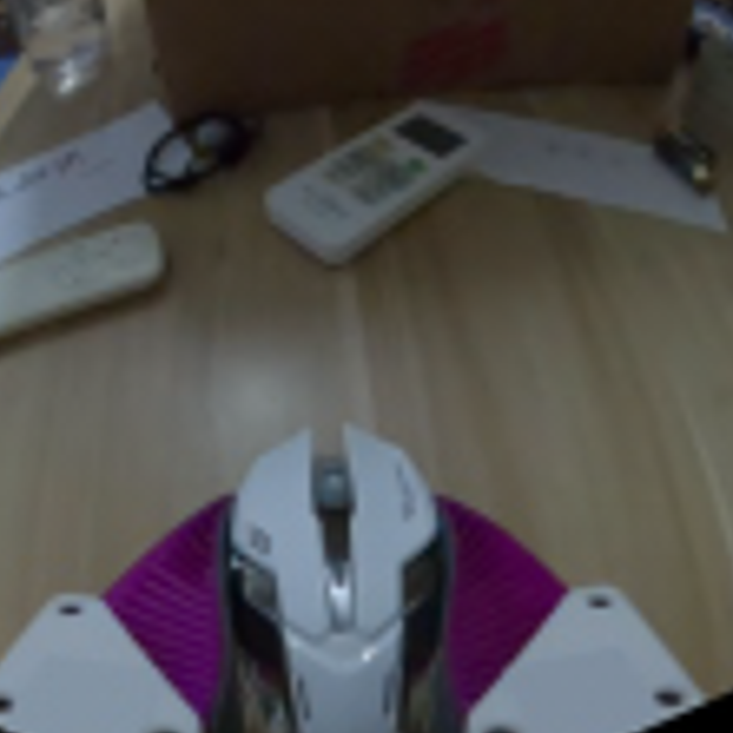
[request] Find the distance between the spot at (161, 610) and the camera. Use centimeters. Format: JSON
[reply] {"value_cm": 12}
[request] Am I right that the spot at (617, 551) is closer to the camera than the spot at (23, 62), or not? Format: JSON
[reply] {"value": true}
[request] How much distance separates the camera from the spot at (650, 313) in centimeters? Format: JSON
[reply] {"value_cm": 27}
[request] From the camera, how far is the spot at (392, 95) in centimeters? Format: JSON
[reply] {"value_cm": 36}
[request] Please tell me the depth of the spot at (208, 42) as seen from the camera. Use centimeters. Format: JSON
[reply] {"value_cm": 29}
[request] Under 20 centimetres from the camera, the spot at (260, 62)? Format: JSON
[reply] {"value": false}
[request] Say how far the spot at (161, 610) is from the spot at (392, 95). Use centimeters. Format: JSON
[reply] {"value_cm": 34}
